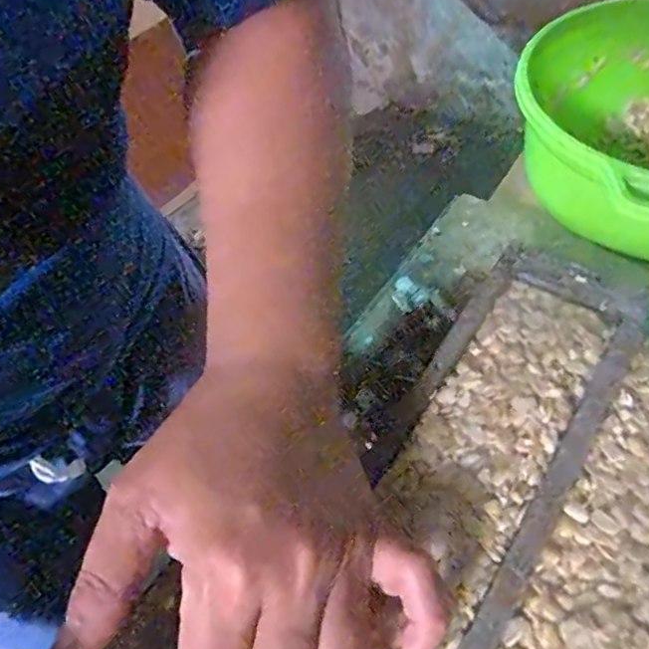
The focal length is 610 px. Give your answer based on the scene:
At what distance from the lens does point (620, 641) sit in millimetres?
219

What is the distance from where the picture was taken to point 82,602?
0.208m

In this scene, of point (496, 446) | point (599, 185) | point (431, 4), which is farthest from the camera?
point (431, 4)

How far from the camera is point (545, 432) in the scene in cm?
27.7

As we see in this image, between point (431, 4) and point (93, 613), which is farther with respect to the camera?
point (431, 4)

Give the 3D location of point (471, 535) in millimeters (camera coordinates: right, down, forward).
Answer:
(63, 89, 250)

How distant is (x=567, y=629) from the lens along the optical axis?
0.736 feet

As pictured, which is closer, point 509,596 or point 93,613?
point 93,613

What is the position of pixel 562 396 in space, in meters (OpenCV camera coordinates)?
(0.117, 0.036, 0.288)

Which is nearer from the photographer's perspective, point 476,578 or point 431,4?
point 476,578

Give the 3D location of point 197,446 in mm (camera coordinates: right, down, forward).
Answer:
(-45, 44, 219)

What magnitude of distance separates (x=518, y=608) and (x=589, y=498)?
5.9 centimetres

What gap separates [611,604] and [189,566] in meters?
0.163

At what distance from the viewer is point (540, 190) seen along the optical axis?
1.374ft

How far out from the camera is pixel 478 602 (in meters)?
0.238

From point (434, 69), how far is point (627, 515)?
1.947m

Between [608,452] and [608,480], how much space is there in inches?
0.53

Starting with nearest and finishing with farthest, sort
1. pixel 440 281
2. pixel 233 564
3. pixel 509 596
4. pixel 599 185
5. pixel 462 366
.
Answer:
1. pixel 233 564
2. pixel 509 596
3. pixel 462 366
4. pixel 599 185
5. pixel 440 281

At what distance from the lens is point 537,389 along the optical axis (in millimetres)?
289

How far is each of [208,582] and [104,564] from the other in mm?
42

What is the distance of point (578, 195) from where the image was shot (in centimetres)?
37.4

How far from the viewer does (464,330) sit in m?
0.323

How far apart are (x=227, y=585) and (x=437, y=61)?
1995 millimetres
